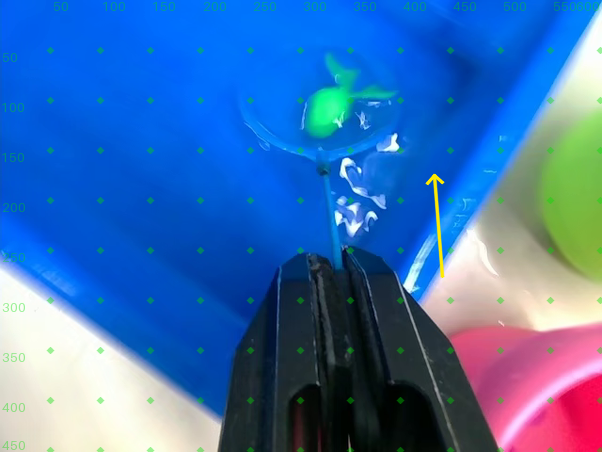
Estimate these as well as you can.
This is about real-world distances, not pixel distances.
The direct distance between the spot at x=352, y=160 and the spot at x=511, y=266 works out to 9.6 cm.
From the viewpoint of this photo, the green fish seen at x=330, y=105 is 15.9 cm away.
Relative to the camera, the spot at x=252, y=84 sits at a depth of 17.0 cm.
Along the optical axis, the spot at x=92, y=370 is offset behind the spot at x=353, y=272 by 9.3 cm.
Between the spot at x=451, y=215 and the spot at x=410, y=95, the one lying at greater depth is the spot at x=410, y=95.
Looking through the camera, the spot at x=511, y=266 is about 18.0 cm away.
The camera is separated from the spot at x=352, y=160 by 16.3 cm.
